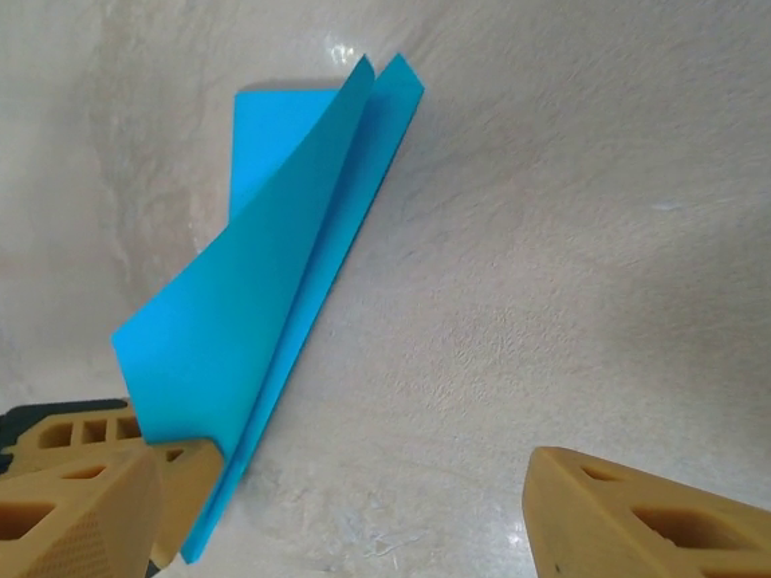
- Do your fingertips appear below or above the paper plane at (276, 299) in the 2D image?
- Below.
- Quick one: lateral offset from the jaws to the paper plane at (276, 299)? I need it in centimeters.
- Left by 2.0 cm.
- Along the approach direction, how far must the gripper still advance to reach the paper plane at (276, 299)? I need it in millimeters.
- ~72 mm.
